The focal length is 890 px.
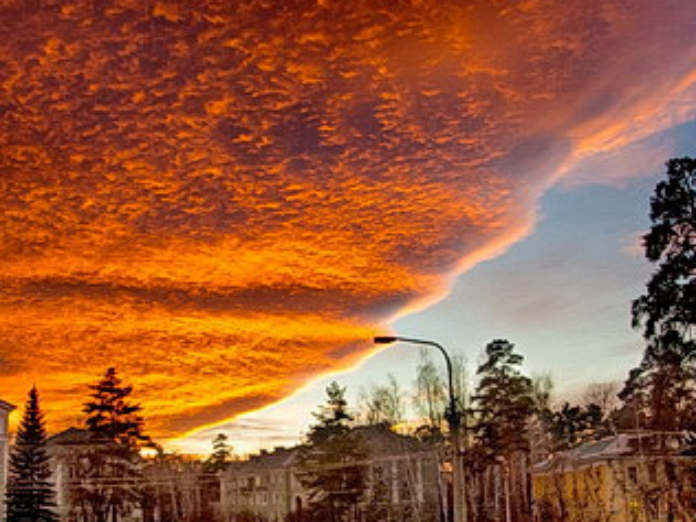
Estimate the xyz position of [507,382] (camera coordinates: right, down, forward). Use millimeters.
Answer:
(12130, 9551, 69145)

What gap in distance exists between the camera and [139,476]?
225ft

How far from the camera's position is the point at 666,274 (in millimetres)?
35241

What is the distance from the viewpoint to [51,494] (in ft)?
223

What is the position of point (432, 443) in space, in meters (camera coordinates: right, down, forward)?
(6.78, 15.08, 72.23)

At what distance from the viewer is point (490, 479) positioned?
71.6 meters

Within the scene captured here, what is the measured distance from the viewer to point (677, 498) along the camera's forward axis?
6.21 m

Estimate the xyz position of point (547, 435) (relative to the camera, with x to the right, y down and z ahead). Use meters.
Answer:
(14.61, 13.09, 66.34)

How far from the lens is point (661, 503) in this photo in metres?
8.41

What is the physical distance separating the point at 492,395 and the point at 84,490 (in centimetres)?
3194

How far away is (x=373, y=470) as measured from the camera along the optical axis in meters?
70.4

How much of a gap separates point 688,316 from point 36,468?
51.3m

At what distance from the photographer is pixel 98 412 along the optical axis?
224ft

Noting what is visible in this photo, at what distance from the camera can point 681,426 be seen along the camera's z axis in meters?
43.0
